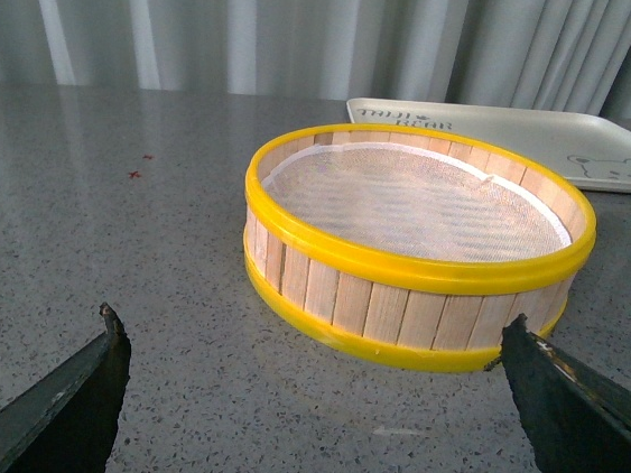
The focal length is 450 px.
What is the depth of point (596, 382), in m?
0.078
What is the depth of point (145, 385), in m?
0.220
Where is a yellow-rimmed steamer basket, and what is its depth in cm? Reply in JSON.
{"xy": [418, 267], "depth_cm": 20.6}
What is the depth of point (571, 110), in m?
0.707
